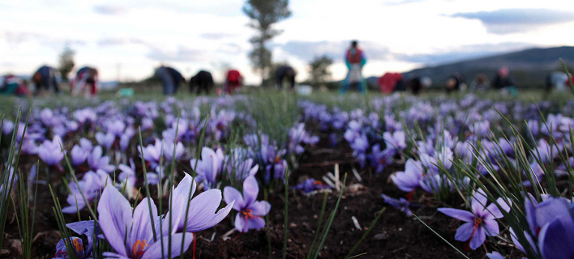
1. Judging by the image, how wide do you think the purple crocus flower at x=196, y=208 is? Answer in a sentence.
Side to side, the width of the purple crocus flower at x=196, y=208 is about 1.7 inches.
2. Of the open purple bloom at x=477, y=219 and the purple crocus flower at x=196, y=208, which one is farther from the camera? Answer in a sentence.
Checking the purple crocus flower at x=196, y=208 against the open purple bloom at x=477, y=219, the farther from the camera turns out to be the open purple bloom.
